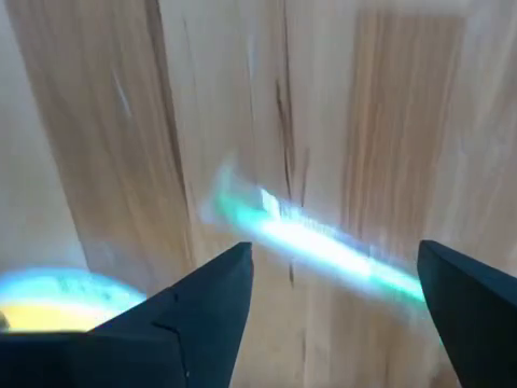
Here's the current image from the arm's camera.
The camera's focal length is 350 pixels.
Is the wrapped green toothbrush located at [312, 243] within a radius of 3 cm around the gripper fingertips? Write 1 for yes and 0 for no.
1
